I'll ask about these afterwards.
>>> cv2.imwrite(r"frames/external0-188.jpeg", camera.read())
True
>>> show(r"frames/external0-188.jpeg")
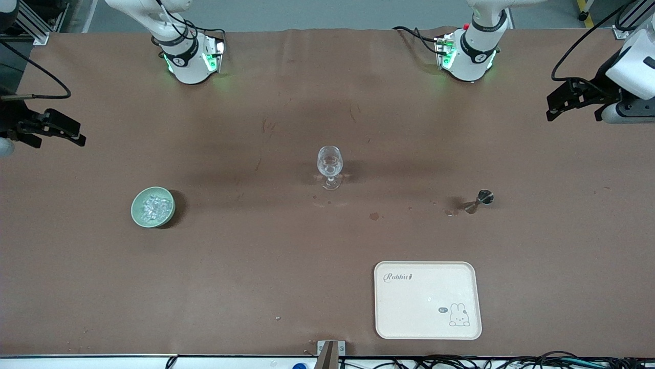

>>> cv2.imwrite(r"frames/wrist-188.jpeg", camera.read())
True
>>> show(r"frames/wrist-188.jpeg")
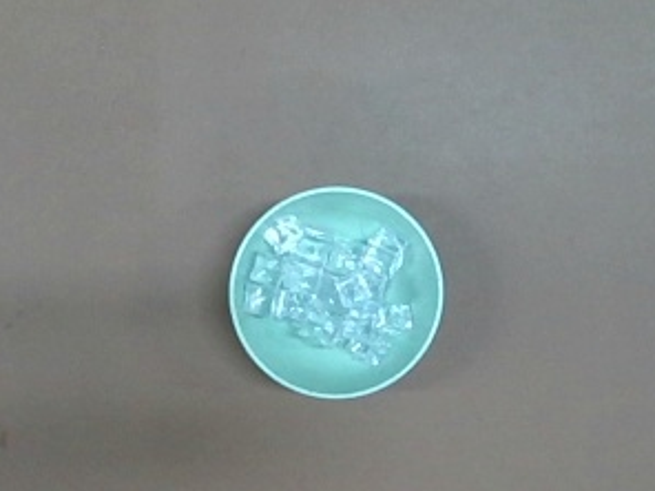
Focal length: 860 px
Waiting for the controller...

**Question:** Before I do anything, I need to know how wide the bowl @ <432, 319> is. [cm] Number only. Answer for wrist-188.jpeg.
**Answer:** 13.6

